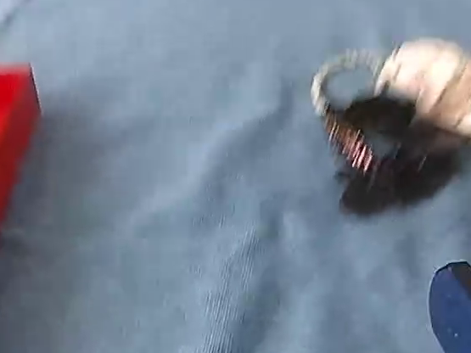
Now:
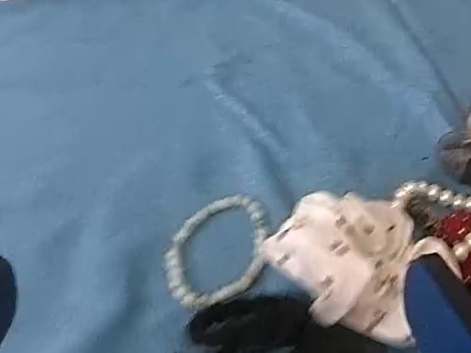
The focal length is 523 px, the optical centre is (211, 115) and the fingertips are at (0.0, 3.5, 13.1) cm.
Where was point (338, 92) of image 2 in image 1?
[444, 5]
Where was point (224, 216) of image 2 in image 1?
[353, 66]
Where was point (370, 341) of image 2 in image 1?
[458, 137]
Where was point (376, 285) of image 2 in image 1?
[462, 96]
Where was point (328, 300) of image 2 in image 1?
[425, 101]
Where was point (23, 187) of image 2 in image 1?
[198, 47]
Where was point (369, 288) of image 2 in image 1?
[457, 96]
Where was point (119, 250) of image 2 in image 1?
[274, 77]
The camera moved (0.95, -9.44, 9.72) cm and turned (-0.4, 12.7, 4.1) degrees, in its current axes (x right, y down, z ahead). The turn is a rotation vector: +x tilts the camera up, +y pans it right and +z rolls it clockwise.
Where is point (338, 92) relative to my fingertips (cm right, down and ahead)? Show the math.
Match in image 1: (444, 5)
Lens distortion: too large to triangulate
Depth by eye ≈ 35.5 cm
Right of the camera ≈ 8.8 cm
Down from the camera ≈ -1.6 cm
Offset = (right, down, depth) − fingertips = (8.8, -1.6, 35.5) − (0.0, 3.5, 13.1) = (8.8, -5.1, 22.4) cm
If I closed now, would that point be between the fingertips? no
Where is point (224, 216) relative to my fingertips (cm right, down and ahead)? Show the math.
Match in image 1: (353, 66)
Lens distortion: small
Corrected for the turn = (353, 66) rotated by (0.4, -12.7, -4.1) degrees = (230, 58)
Shift in y = 58 − 216 = -158 px
Pixels from centre = 58 − 115 = -57 px
Depth = (focal length × move down − pixels from centre × move ahead) ÷ shift = (523 × (-9.44) − (-57) × 9.72) ÷ (-158) = (-4937.12 − (-554.04)) ÷ (-158) = -4383.08 ÷ (-158) = 27.7 cm
Right of the camera = (x − centre x) × depth ÷ focal length = (224 − 211) × 27.7 ÷ 523 = 0.7 cm
Down from the camera = (y − centre y) × depth ÷ focal length = (216 − 115) × 27.7 ÷ 523 = 5.3 cm
Offset = (right, down, depth) − fingertips = (0.7, 5.3, 27.7) − (0.0, 3.5, 13.1) = (0.7, 1.8, 14.6) cm
If I closed now, would that point be between the fingertips? no
